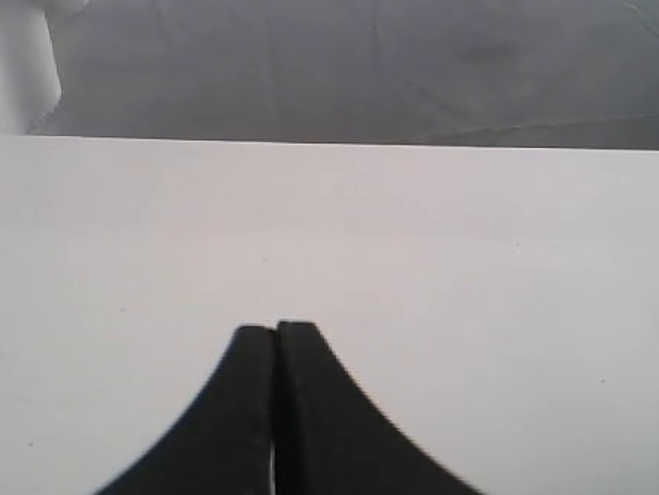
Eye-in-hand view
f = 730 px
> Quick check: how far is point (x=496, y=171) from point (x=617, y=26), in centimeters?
41.7 cm
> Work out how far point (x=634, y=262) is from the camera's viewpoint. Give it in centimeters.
50.5 cm
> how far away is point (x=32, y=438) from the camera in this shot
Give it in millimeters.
367 mm
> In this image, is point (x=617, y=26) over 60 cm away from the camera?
Yes
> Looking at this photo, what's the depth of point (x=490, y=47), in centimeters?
92.0 cm
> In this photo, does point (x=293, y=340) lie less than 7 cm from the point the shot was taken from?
No
